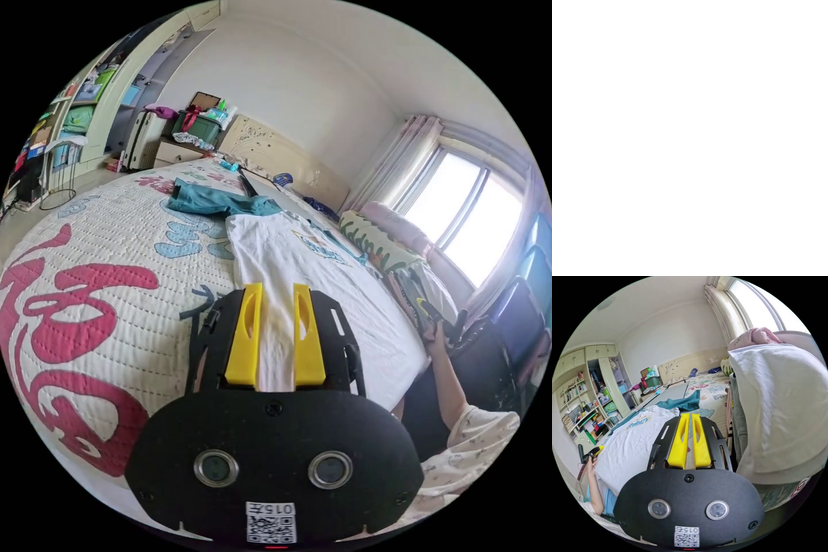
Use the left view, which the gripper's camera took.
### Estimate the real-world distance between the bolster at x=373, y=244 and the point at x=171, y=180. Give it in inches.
106

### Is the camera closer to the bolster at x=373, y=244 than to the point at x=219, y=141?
Yep

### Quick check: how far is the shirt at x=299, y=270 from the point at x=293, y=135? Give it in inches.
179

